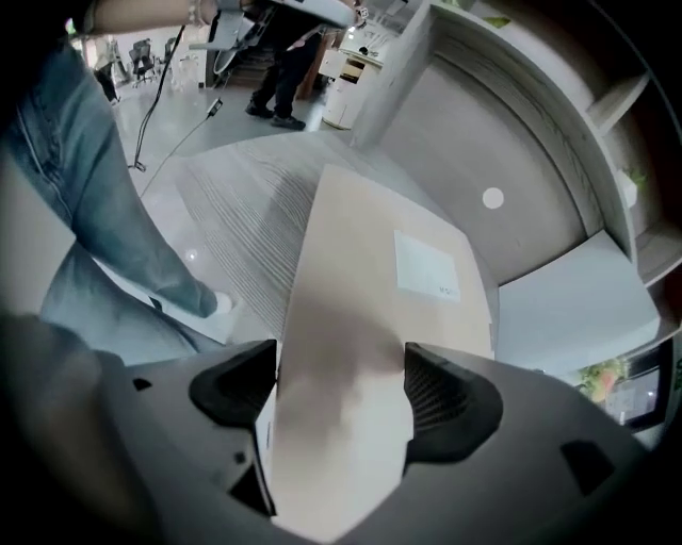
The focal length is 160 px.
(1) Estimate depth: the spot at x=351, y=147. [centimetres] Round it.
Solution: 31 cm
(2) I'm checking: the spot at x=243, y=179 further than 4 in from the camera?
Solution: Yes
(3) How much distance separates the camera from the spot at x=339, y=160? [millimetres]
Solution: 265 mm
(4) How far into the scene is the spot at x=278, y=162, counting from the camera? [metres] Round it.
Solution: 0.21 m
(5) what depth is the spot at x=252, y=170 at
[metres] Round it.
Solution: 0.18 m
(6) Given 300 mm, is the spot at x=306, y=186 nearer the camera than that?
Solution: Yes
